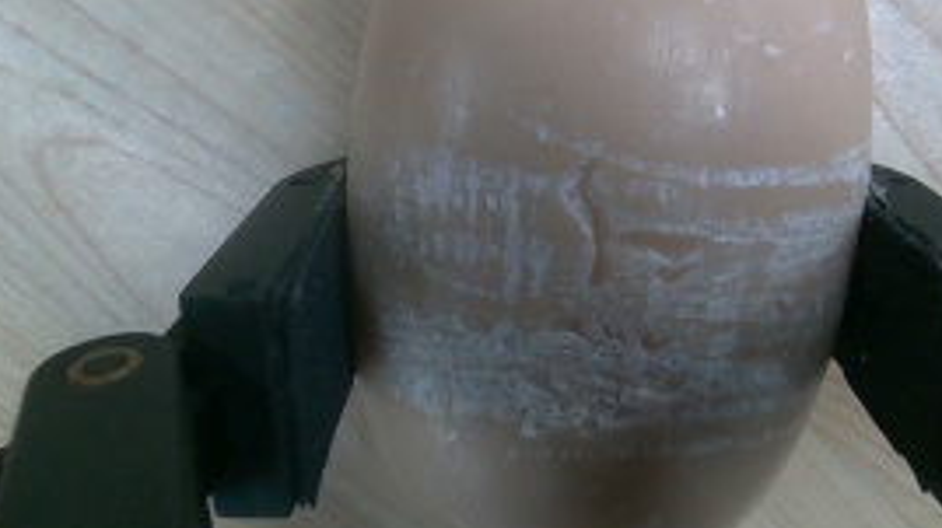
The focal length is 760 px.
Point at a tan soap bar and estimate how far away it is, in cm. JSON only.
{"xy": [614, 190], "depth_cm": 6.5}
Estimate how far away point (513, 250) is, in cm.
6.8
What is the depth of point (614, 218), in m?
0.066
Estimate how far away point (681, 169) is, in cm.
6.5
